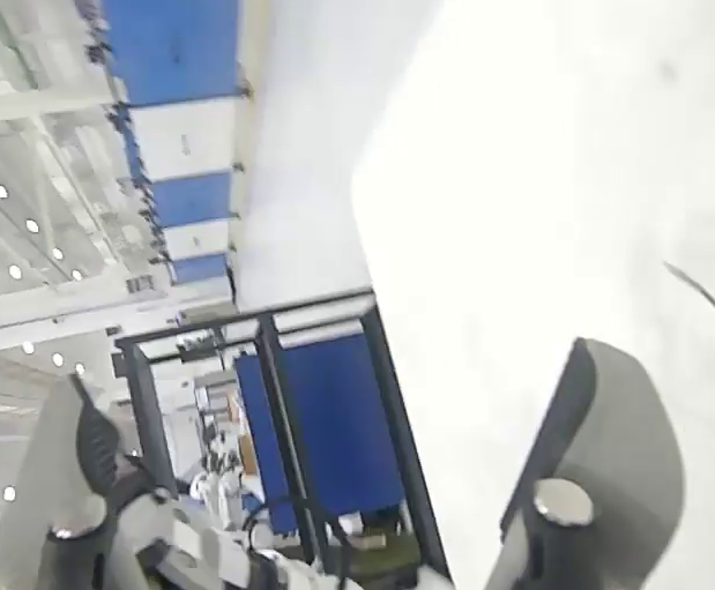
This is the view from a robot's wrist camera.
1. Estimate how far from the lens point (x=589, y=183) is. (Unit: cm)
37.5cm
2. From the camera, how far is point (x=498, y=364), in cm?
50.9cm
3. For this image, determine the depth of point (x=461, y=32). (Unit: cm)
47.4cm
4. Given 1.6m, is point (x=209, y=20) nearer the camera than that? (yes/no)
no
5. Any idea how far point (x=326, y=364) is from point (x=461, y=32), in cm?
139.2cm
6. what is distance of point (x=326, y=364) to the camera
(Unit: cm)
178.7cm
